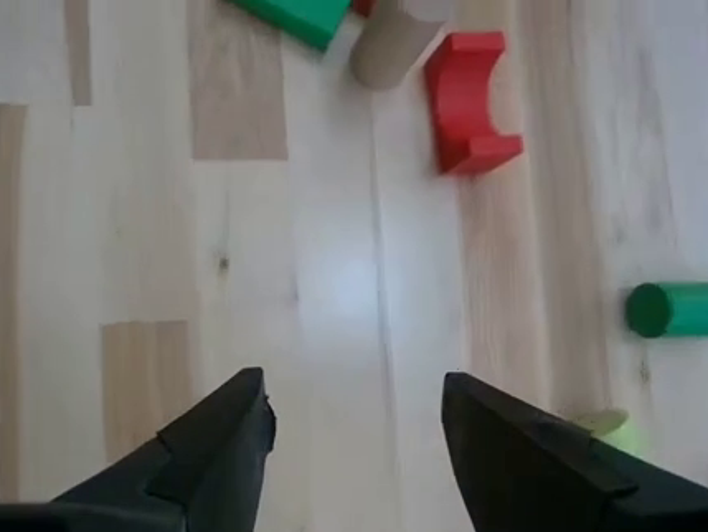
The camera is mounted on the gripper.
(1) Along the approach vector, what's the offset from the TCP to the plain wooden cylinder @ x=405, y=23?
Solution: Around 14.9 centimetres
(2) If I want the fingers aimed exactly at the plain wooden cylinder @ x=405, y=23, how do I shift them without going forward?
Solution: Right 2.9 centimetres, up 8.5 centimetres
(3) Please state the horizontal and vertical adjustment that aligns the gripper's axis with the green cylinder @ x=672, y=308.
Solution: Right 17.0 centimetres, down 4.1 centimetres
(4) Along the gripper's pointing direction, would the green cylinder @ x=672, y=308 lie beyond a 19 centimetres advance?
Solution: No
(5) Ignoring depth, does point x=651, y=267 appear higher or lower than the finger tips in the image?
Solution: Higher
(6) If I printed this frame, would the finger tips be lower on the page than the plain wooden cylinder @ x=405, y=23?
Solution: Yes
